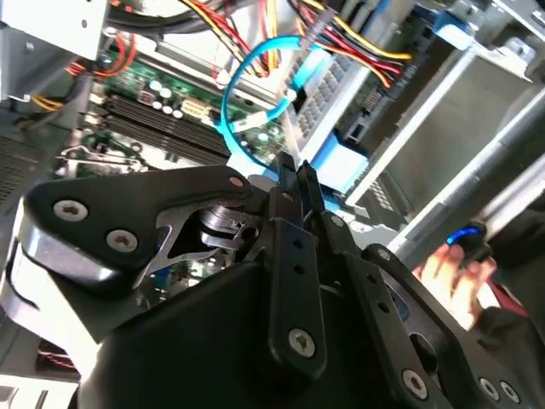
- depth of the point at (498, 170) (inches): 7.1
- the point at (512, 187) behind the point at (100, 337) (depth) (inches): 14.4
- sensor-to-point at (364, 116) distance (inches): 7.0
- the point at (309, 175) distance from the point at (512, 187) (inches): 15.8
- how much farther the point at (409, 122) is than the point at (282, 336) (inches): 4.6
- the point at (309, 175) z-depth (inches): 6.0
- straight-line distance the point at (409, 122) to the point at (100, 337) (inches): 6.8
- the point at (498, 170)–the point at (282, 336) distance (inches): 6.8
